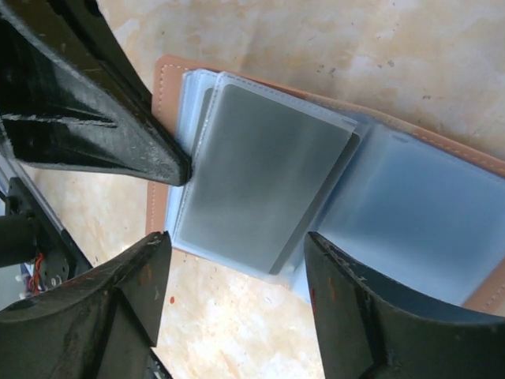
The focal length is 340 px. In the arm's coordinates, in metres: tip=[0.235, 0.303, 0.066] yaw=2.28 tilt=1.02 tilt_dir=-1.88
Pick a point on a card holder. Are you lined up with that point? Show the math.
Card holder: pixel (468, 270)
Spot straight below the gripper: (247, 236)
Offset right in the image ≈ 0.081 m
Offset up in the image ≈ -0.008 m
Image right, in the arm's axes = (cos(yaw), sin(yaw)) = (cos(2.28), sin(2.28)) = (-0.651, 0.759)
Image up, in the arm's axes = (-sin(yaw), cos(yaw)) = (-0.759, -0.651)
Move = offset right × image right + offset up × image up = 0.081 × (-0.651, 0.759) + (-0.008) × (-0.759, -0.651) = (-0.047, 0.067) m
New position = tip + move = (0.235, 0.303) + (-0.047, 0.067) = (0.188, 0.370) m
Distance to move = √((-0.047)² + 0.067²) = 0.082 m
Lined up (within 0.02 m)? 0.082 ≥ 0.02, so no
